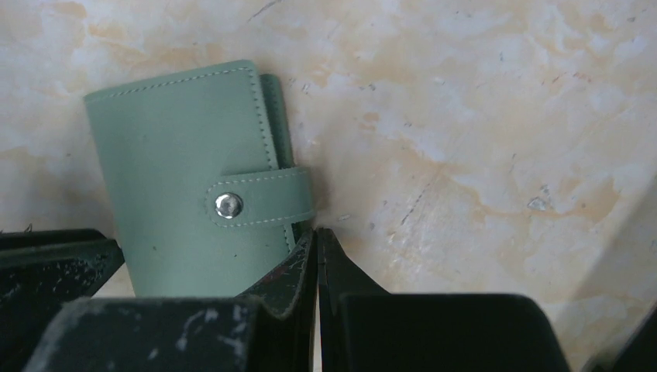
[request] Would you mind estimating how wide the strap is?
Options: 0.8 inches | 1.8 inches
[reply] 0.8 inches
[request] Need to know how long the strap is before moving on.
Options: 1.6 inches | 3.2 inches | 0.8 inches
[reply] 1.6 inches
[request] What is the depth value of the sage-green card holder?
Options: 8.2 inches | 5.3 inches
[reply] 5.3 inches
[request] Say how far the sage-green card holder at pixel <208, 187> is from the strap at pixel <272, 203>.
Options: 1.1 inches | 1.9 inches
[reply] 1.1 inches
[request] Ignore everything else; how wide is the small silver snap stud?
[reply] 0.4 inches
